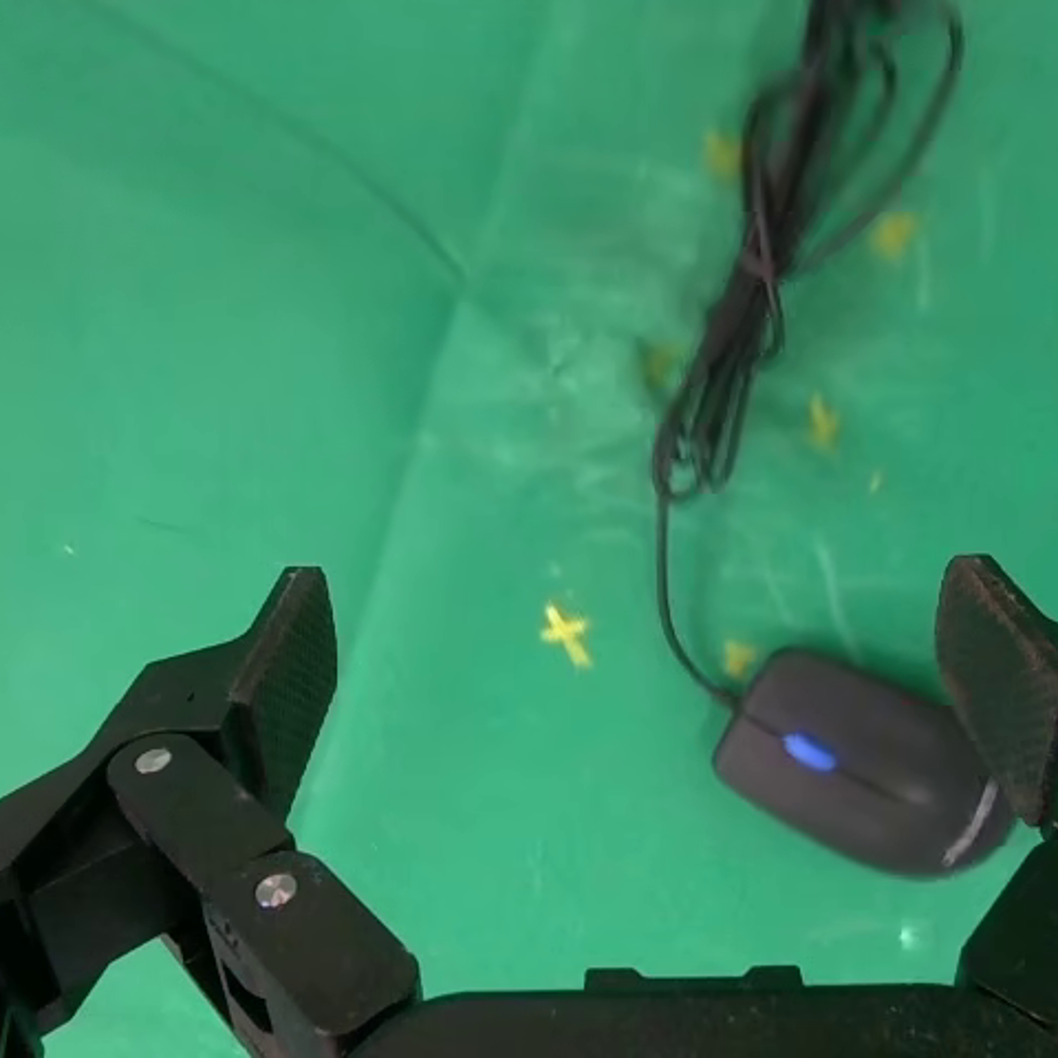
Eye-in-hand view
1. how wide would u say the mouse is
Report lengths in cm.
The mouse is roughly 5.5 centimetres across.
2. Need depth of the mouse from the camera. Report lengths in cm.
Along the camera's viewing axis, the mouse is 28.7 centimetres out.
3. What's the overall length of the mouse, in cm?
The actual length of the mouse is close to 9.1 centimetres.
